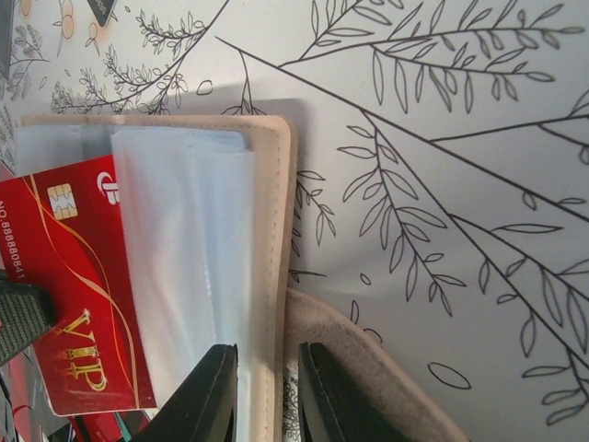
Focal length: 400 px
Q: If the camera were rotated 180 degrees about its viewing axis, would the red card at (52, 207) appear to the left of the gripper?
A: No.
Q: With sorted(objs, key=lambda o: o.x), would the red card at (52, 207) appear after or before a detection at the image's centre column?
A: Before.
